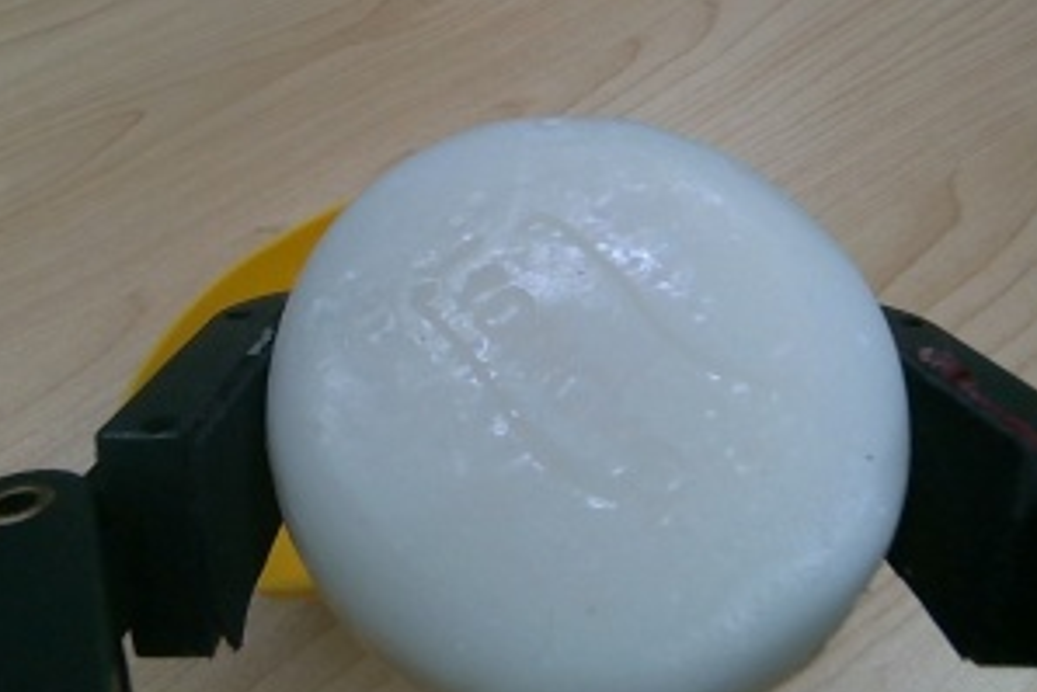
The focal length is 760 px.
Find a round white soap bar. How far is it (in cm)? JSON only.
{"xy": [586, 419], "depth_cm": 7.0}
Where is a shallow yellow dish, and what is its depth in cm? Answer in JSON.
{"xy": [262, 272], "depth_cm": 15.8}
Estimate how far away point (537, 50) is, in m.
0.25
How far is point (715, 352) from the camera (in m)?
0.07
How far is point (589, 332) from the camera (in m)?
0.07
